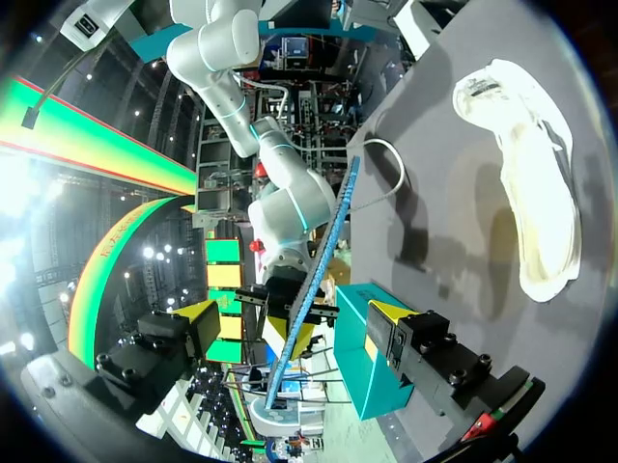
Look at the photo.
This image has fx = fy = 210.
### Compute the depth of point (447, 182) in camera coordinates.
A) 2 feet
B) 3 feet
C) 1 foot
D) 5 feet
C

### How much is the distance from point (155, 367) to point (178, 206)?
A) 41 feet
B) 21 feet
B

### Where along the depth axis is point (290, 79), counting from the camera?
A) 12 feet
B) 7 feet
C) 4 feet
B

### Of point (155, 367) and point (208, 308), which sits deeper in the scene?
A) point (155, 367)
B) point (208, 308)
B

